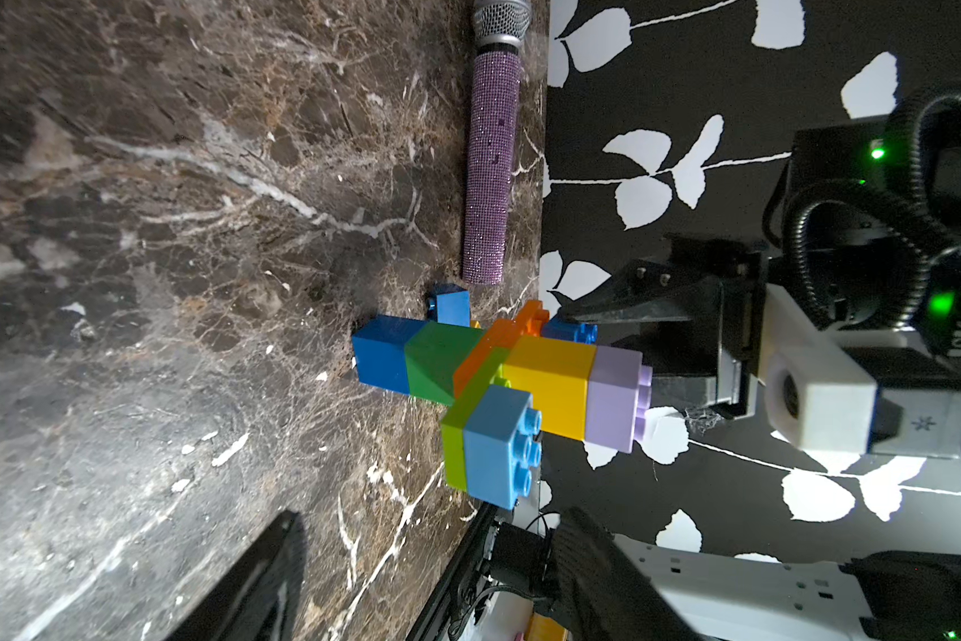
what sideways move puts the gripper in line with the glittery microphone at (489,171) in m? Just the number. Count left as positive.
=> -0.056
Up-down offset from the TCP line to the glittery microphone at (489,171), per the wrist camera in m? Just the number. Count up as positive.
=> +0.038
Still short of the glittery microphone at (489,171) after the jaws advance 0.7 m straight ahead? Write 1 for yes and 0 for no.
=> 0
